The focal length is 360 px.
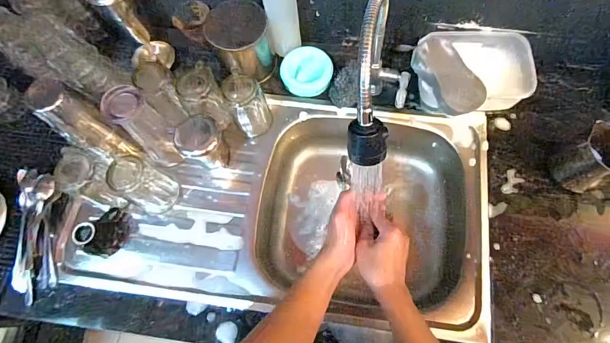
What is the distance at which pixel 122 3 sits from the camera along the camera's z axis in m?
0.69

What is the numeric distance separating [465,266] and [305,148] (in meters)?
0.38

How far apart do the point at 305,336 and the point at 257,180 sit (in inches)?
12.07

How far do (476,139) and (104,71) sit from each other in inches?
26.43

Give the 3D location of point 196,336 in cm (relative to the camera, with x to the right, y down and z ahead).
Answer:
(-17.1, 26.4, 61.1)

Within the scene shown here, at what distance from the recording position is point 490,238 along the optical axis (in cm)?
61.4

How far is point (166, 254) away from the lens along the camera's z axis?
2.154 ft

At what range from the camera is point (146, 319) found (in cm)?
63.2

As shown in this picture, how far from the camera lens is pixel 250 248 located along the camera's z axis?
0.64 metres

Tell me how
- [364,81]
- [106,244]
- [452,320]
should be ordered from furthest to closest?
[106,244] → [452,320] → [364,81]

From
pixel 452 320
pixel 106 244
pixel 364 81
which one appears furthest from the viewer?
pixel 106 244

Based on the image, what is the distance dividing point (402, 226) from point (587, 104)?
43.6 cm

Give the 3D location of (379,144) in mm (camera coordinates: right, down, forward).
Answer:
(90, -33, 431)

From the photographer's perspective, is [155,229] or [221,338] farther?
[155,229]

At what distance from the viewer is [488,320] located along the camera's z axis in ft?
1.87

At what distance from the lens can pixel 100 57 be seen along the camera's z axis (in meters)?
0.62

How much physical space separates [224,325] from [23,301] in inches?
13.06

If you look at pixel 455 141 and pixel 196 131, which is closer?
pixel 196 131

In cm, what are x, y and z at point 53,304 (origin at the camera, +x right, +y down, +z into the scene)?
(-41.0, 21.6, 63.8)

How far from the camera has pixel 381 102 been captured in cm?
71.5

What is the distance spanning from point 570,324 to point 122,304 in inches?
28.74

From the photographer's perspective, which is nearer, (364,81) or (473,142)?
(364,81)

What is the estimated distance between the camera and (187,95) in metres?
0.65
